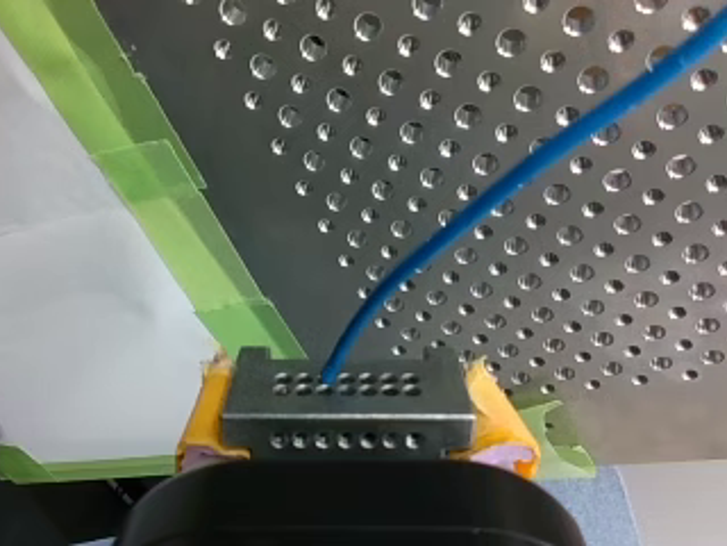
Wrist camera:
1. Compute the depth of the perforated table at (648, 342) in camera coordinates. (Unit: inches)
11.6 in
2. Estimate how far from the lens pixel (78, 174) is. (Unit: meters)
0.290 m
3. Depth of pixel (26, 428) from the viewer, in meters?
0.479 m
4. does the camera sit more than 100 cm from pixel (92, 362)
no
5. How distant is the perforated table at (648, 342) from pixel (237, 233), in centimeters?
18.1 cm
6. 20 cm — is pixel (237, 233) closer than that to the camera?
no
